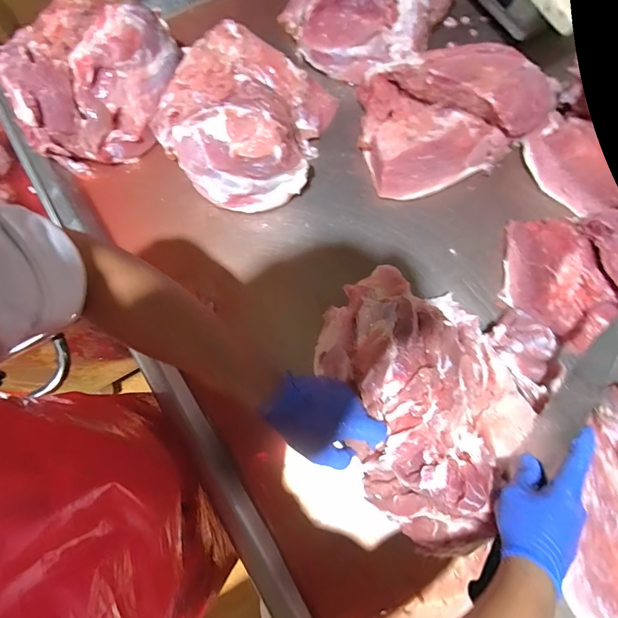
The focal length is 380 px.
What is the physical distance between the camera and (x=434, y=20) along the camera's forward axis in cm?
61.5

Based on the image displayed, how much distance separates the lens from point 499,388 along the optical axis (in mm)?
457

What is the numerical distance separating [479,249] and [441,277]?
0.088m

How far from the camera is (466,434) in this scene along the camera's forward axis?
432 millimetres

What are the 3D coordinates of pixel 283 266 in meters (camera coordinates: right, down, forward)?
(-0.038, -0.063, 0.575)

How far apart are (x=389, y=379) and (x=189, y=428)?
29.0 cm

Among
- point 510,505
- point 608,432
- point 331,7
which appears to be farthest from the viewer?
point 331,7

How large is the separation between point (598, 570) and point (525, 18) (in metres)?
0.800

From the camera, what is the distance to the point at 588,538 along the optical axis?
1.344 feet

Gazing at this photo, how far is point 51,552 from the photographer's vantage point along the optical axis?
197mm

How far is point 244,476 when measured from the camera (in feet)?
1.717

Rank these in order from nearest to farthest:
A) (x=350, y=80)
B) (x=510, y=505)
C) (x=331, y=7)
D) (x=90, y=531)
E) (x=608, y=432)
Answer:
(x=90, y=531)
(x=510, y=505)
(x=608, y=432)
(x=331, y=7)
(x=350, y=80)

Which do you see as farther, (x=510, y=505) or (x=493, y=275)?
(x=493, y=275)

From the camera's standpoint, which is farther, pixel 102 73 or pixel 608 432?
pixel 102 73

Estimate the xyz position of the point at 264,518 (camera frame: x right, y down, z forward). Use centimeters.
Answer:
(-5.9, 28.0, 50.9)

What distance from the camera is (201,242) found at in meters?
0.583

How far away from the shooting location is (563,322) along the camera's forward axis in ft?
1.706

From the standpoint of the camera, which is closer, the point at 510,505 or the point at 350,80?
the point at 510,505

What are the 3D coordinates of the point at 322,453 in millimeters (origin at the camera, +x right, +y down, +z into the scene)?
(15, 152, 401)

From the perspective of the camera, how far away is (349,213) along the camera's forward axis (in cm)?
59.2

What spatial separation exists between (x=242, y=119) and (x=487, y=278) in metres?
0.419

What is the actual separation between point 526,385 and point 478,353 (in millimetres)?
78

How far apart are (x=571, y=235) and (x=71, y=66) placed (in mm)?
710
